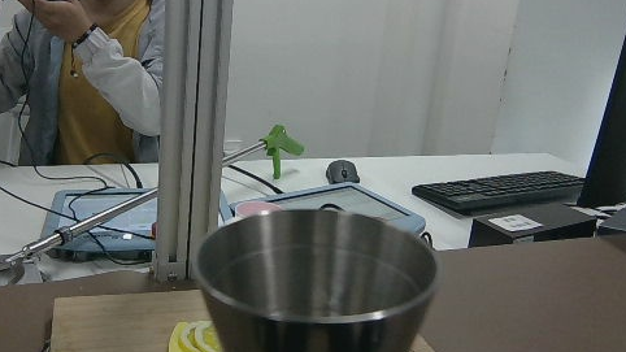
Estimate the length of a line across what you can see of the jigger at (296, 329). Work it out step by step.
Actual span ~ 4.5 cm
Edge pixels: (216, 329), (420, 329)
Span in the image = 420 - 216 = 204 px
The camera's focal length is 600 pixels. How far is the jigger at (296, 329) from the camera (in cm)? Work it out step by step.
Distance = focal length * actual span / span in the image = 600 * 4.5 / 204 = 13.2 cm
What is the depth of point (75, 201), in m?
1.04
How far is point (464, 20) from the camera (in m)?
2.47
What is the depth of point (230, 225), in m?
0.16
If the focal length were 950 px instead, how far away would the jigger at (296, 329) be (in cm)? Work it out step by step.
Distance = focal length * actual span / span in the image = 950 * 4.5 / 204 = 21.0 cm
